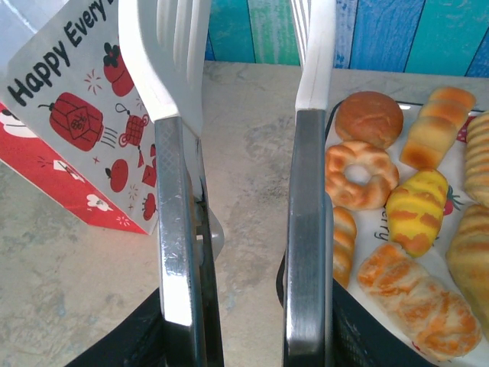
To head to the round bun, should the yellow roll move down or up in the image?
up
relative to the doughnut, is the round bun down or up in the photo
up
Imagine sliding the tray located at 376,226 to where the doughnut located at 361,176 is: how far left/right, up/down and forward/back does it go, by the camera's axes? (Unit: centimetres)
left: 0.4, up: 6.3, forward: 3.9
